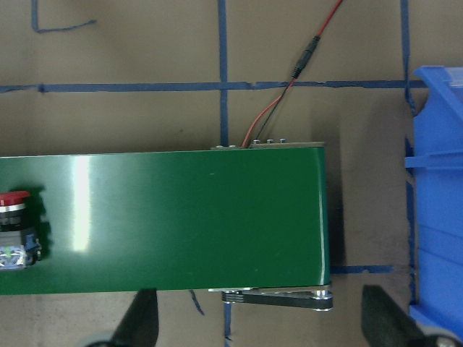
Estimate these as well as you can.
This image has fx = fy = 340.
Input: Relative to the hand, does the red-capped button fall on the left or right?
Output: left
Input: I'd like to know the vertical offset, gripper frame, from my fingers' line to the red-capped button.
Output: 11mm up
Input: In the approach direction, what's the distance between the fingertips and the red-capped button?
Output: 186mm
